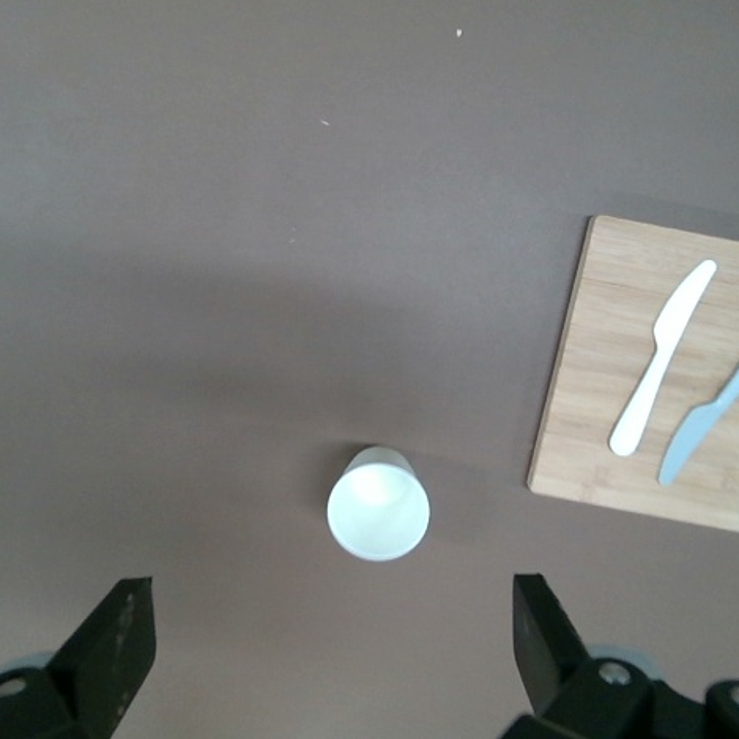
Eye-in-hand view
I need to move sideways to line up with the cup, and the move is 0.018 meters right.
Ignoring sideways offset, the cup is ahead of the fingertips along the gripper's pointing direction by 0.335 meters.
